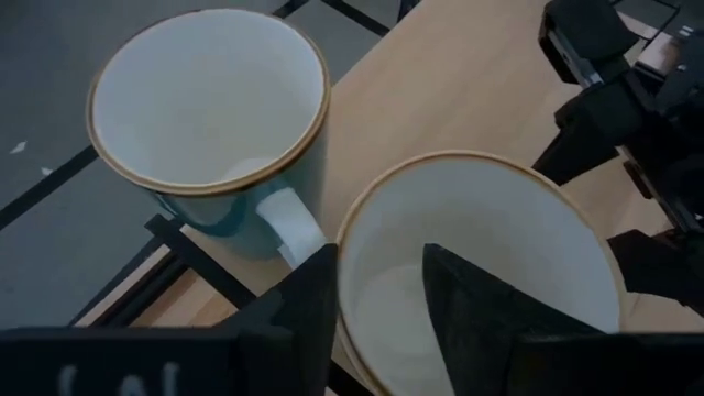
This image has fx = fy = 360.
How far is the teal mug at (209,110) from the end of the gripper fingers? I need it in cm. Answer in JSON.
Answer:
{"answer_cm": 9.0}
